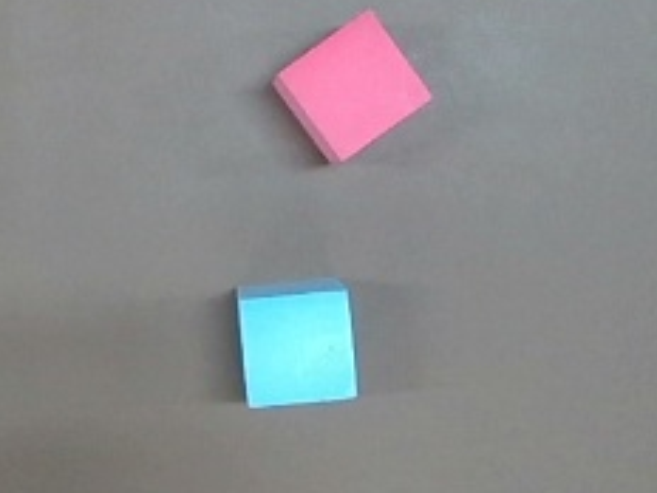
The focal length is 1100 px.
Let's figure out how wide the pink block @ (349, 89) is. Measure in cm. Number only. 6.3
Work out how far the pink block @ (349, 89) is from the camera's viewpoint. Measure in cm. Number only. 58.3
